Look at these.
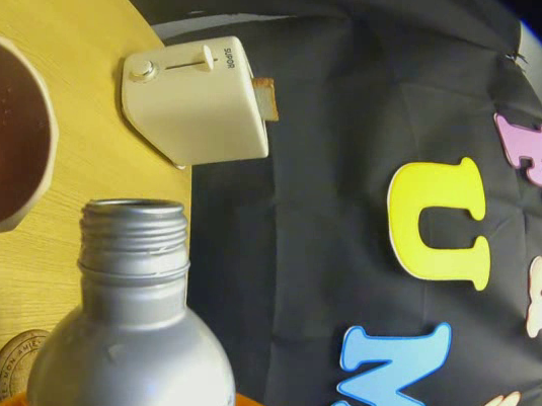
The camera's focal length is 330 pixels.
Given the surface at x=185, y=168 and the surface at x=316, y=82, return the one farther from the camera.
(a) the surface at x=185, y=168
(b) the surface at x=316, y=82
b

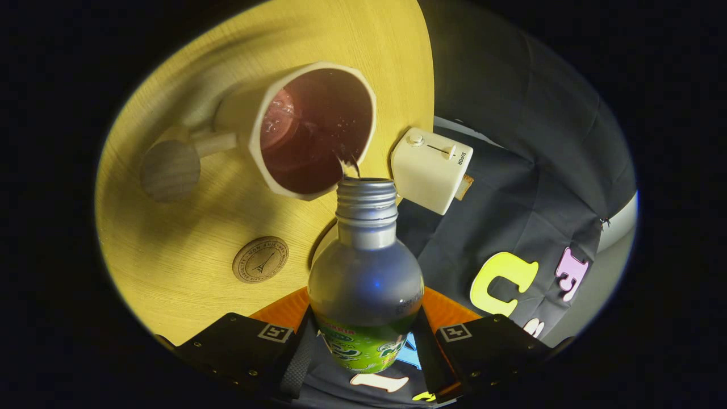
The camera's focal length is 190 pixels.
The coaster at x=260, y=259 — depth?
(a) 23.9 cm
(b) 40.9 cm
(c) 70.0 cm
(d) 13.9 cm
a

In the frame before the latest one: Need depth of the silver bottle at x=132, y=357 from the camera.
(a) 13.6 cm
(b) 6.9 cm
b

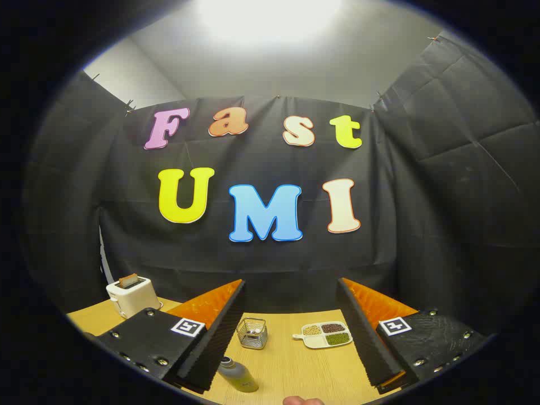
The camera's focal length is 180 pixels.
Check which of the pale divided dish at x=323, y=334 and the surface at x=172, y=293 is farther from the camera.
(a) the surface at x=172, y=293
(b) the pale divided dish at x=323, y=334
a

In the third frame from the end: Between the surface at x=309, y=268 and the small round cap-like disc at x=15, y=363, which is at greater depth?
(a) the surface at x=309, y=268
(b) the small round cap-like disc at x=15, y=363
a

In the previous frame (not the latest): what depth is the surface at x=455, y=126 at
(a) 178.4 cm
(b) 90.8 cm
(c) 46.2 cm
b

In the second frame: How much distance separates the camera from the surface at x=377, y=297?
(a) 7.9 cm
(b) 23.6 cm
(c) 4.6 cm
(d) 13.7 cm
a

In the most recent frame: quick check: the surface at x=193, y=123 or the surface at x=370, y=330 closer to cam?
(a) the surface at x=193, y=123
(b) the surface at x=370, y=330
b

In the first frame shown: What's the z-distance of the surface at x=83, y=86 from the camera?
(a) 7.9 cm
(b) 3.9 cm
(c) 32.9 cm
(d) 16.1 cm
c

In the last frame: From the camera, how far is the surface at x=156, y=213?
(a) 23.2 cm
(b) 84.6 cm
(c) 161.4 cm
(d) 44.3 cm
b

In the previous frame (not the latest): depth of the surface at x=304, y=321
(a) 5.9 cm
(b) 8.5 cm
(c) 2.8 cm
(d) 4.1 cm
b

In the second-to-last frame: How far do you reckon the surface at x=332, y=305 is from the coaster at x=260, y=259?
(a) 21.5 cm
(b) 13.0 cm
a

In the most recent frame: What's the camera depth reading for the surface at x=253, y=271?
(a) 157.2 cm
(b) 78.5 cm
b

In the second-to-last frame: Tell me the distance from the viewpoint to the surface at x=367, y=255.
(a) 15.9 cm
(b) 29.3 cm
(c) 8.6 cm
c

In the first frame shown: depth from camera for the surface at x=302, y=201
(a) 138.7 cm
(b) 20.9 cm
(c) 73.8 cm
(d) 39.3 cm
c

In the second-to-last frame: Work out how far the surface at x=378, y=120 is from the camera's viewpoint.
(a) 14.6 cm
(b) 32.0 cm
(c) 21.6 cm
b

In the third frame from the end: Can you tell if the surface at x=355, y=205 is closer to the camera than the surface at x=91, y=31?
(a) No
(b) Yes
a

